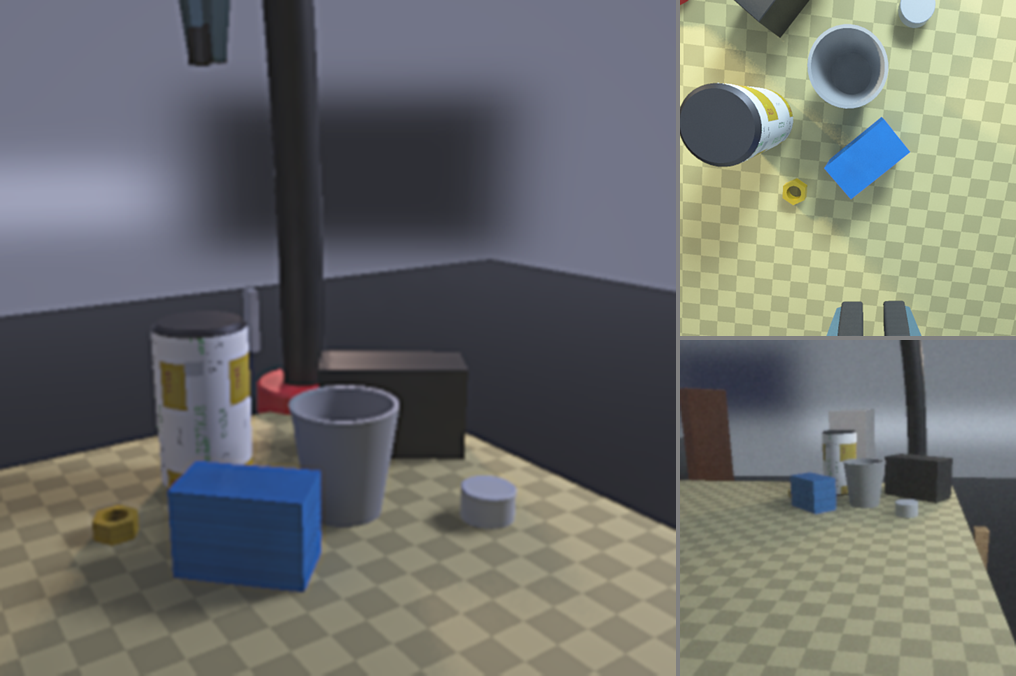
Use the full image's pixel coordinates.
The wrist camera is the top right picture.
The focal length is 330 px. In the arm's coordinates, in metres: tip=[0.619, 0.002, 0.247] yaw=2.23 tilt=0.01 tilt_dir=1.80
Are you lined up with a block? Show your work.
Block: at (866, 158)
Going straight down, the gripper lands at: (868, 172)
Error right in the image ≈ -0.001 m
Error up in the image ≈ 0.015 m
Image right, in the arm's axes = (cos(yaw), sin(yaw)) = (cos(2.23), sin(2.23)) = (-0.612, 0.790)
Image up, in the arm's axes = (-sin(yaw), cos(yaw)) = (-0.790, -0.612)
Move = error right · image right + error up · image up = -0.001 · (-0.612, 0.790) + 0.015 · (-0.790, -0.612) = (-0.011, -0.010) m
New position = tip + move = (0.619, 0.002) + (-0.011, -0.010) = (0.608, -0.008) m
Length of the move = √((-0.011)² + (-0.010)²) = 0.015 m
Lined up (within 0.02 m)? 0.015 < 0.02, so yes
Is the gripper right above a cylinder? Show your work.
Cylinder: at (916, 12)
Going straight down, the gripper lands at: (868, 172)
Error right in the image ≈ 0.052 m
Error up in the image ≈ 0.158 m
Image right, in the arm's axes = (cos(yaw), sin(yaw)) = (cos(2.23), sin(2.23)) = (-0.612, 0.790)
Image up, in the arm's axes = (-sin(yaw), cos(yaw)) = (-0.790, -0.612)
Move = error right · image right + error up · image up = 0.052 · (-0.612, 0.790) + 0.158 · (-0.790, -0.612) = (-0.157, -0.056) m
New position = tip + move = (0.619, 0.002) + (-0.157, -0.056) = (0.462, -0.054) m
Length of the move = √((-0.157)² + (-0.056)²) = 0.167 m
Lined up (within 0.02 m)? 0.167 ≥ 0.02, so no
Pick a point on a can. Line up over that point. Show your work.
Can: at (732, 122)
Going straight down, the gripper lands at: (868, 172)
Error right in the image ≈ -0.104 m
Error up in the image ≈ 0.057 m
Image right, in the arm's axes = (cos(yaw), sin(yaw)) = (cos(2.23), sin(2.23)) = (-0.612, 0.790)
Image up, in the arm's axes = (-sin(yaw), cos(yaw)) = (-0.790, -0.612)
Move = error right · image right + error up · image up = -0.104 · (-0.612, 0.790) + 0.057 · (-0.790, -0.612) = (0.019, -0.117) m
New position = tip + move = (0.619, 0.002) + (0.019, -0.117) = (0.638, -0.115) m
Length of the move = √(0.019² + (-0.117)²) = 0.119 m
Lined up already (within 0.02 m)? 0.119 ≥ 0.02, so no
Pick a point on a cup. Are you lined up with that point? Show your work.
Cup: at (847, 66)
Going straight down, the gripper lands at: (868, 172)
Error right in the image ≈ -0.019 m
Error up in the image ≈ 0.109 m
Image right, in the arm's axes = (cos(yaw), sin(yaw)) = (cos(2.23), sin(2.23)) = (-0.612, 0.790)
Image up, in the arm's axes = (-sin(yaw), cos(yaw)) = (-0.790, -0.612)
Move = error right · image right + error up · image up = -0.019 · (-0.612, 0.790) + 0.109 · (-0.790, -0.612) = (-0.074, -0.082) m
New position = tip + move = (0.619, 0.002) + (-0.074, -0.082) = (0.545, -0.080) m
Length of the move = √((-0.074)² + (-0.082)²) = 0.110 m
Lined up (within 0.02 m)? 0.110 ≥ 0.02, so no
